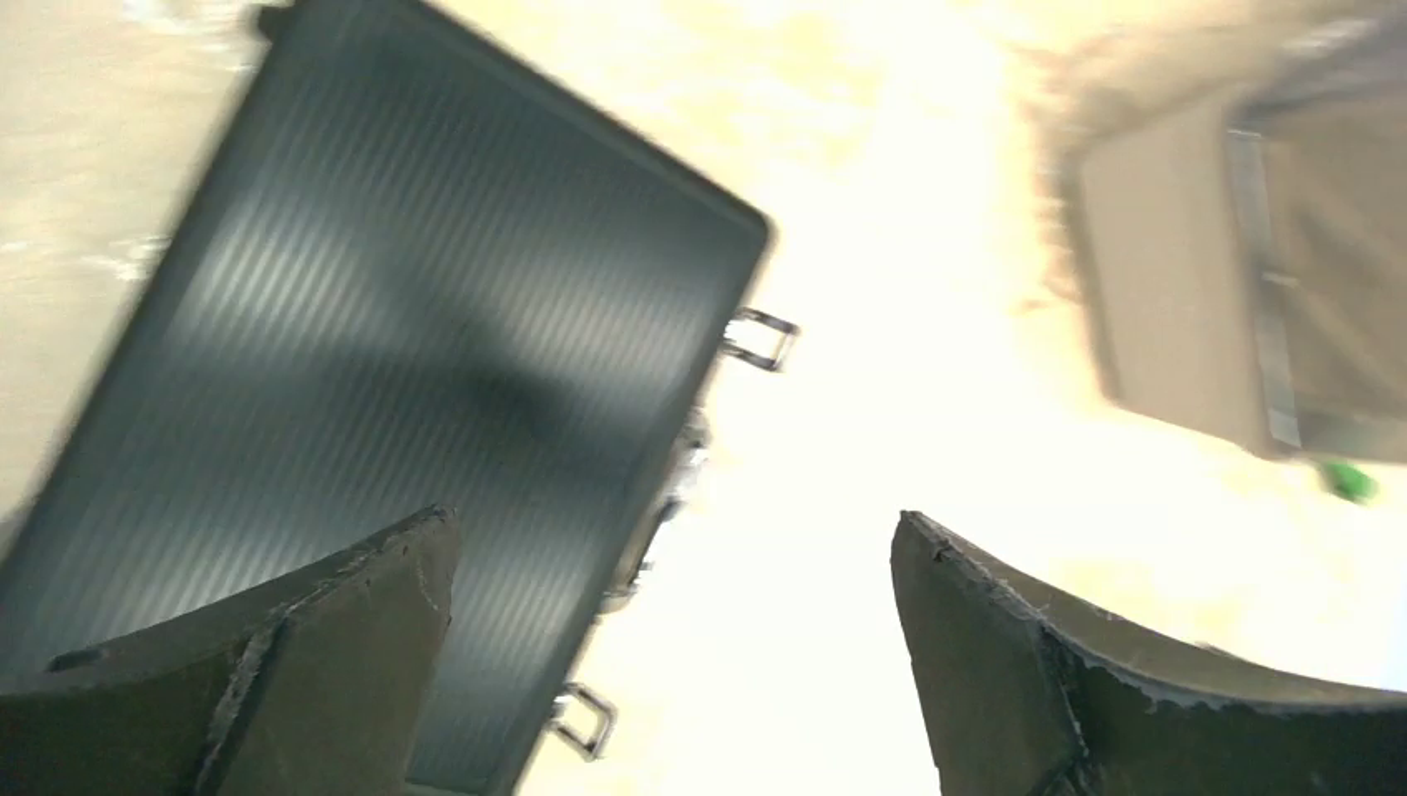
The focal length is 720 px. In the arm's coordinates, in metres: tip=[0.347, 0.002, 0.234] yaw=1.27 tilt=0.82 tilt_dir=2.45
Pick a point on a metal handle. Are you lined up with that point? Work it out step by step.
Metal handle: at (588, 745)
Spot straight below the gripper: (547, 425)
Gap right in the image: about 0.030 m
Gap up in the image: about -0.185 m
Image right, in the arm's axes = (cos(yaw), sin(yaw)) = (cos(1.27), sin(1.27)) = (0.296, 0.955)
Image up, in the arm's axes = (-sin(yaw), cos(yaw)) = (-0.955, 0.296)
Move = gap right * image right + gap up * image up = 0.030 * (0.296, 0.955) + (-0.185) * (-0.955, 0.296) = (0.186, -0.026) m
New position = tip + move = (0.347, 0.002) + (0.186, -0.026) = (0.533, -0.024) m
Length of the move = sqrt(0.186^2 + (-0.026)^2) = 0.188 m
Lined up (within 0.02 m)? 0.188 >= 0.02, so no
